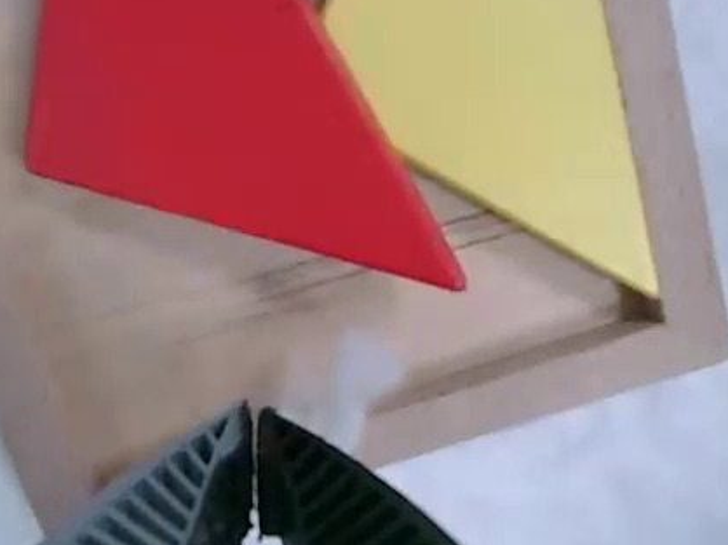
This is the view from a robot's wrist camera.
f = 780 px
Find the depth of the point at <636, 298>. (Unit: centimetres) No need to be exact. approximately 14 centimetres
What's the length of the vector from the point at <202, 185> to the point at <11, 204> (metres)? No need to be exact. approximately 0.03 metres
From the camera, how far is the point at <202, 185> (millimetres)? approximately 123 millimetres
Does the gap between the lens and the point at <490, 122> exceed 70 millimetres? yes
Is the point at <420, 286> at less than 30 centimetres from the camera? yes
